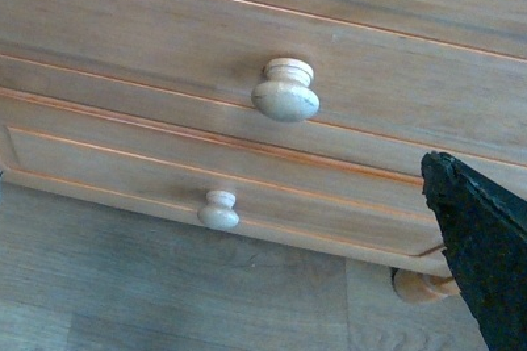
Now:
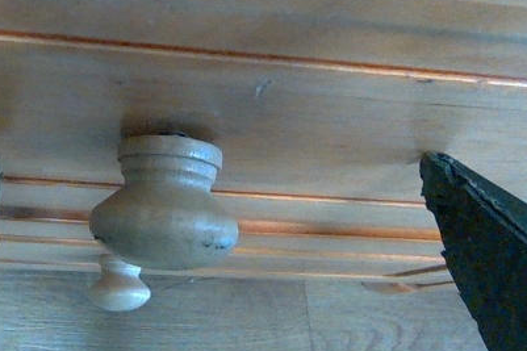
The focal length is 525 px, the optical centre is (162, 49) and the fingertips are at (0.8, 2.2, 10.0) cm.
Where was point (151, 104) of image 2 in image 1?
[283, 40]
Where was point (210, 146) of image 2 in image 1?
[308, 65]
